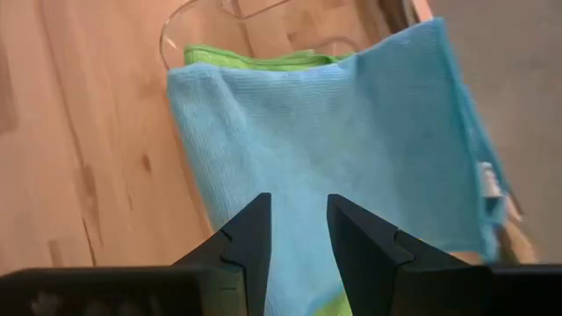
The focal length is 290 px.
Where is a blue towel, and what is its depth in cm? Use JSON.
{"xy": [350, 140], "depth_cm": 20.5}
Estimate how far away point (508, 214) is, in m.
0.243
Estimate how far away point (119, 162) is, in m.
0.297
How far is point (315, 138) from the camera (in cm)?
19.5
